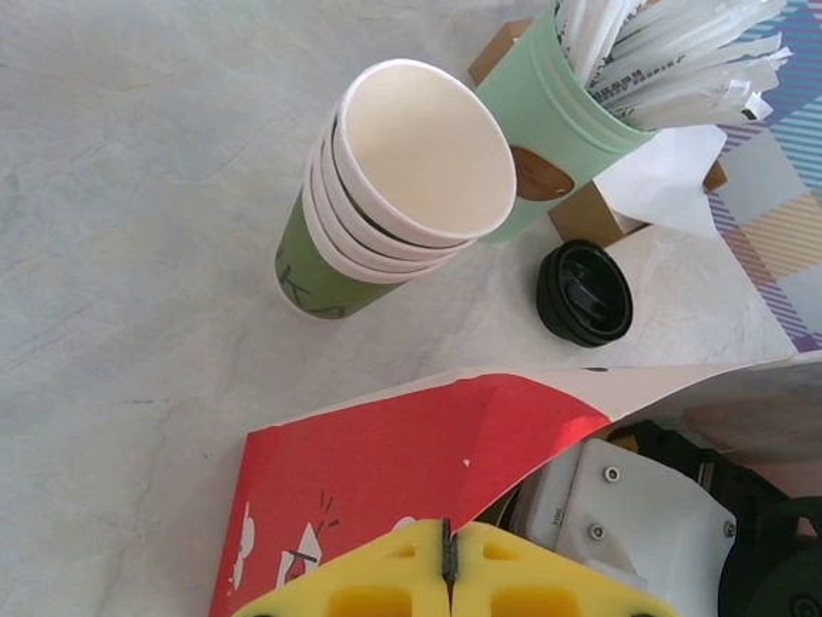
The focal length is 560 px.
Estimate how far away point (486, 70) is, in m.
0.49
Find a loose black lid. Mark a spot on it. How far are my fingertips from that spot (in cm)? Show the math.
Where the fingertips would meet: pixel (452, 555), depth: about 9.3 cm
Loose black lid: pixel (584, 292), depth: about 47.4 cm
Ahead = object depth - fingertip depth = 47.4 - 9.3 = 38.1 cm
Right of the fingertips: about 11.5 cm
Down from the fingertips: about -7.8 cm
Distance = sqrt(ahead^2 + right^2 + down^2) = sqrt(38.1^2 + 11.5^2 + (-7.8)^2) = 40.6 cm
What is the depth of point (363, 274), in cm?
27.0
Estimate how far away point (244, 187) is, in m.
0.36
